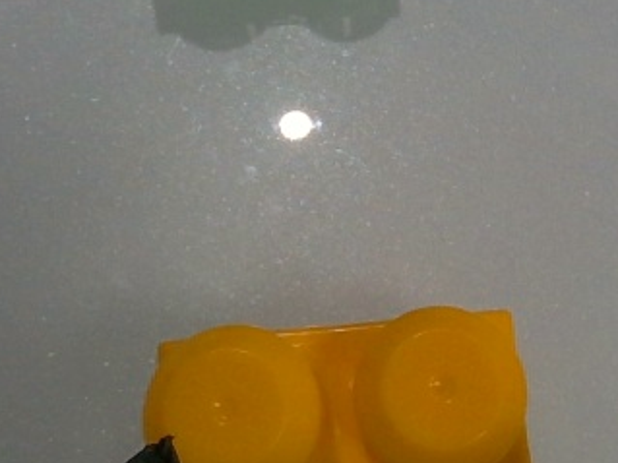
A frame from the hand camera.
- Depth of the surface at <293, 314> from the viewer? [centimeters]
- Somewhere near 18.3 cm.
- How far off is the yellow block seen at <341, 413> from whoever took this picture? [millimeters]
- The camera is 121 mm from the yellow block seen at <341, 413>.
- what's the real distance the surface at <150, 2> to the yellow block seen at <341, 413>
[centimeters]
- My estimate is 13.7 cm.
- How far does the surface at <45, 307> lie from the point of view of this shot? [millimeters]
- Depth: 189 mm.
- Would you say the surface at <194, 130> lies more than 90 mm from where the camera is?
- Yes
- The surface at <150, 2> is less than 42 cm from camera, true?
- Yes
